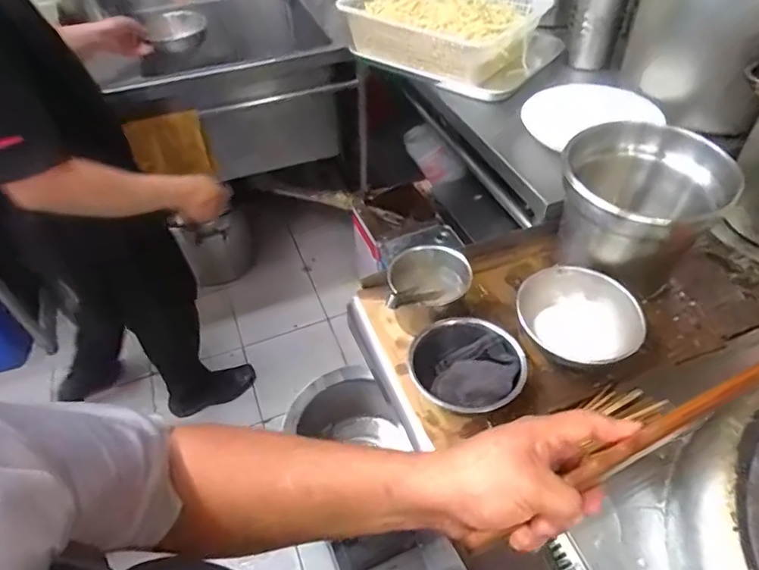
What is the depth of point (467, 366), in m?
0.676
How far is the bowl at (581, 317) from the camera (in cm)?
75.0
